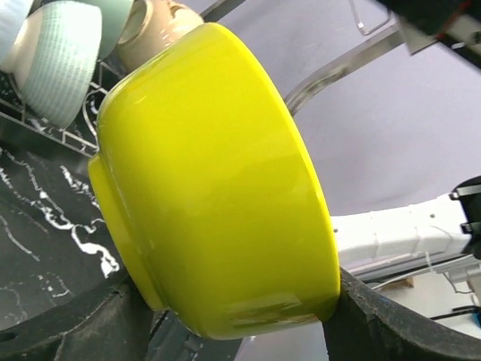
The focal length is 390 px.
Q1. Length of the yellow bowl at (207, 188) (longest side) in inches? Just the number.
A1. 3.4

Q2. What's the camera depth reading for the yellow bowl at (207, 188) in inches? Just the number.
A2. 3.7

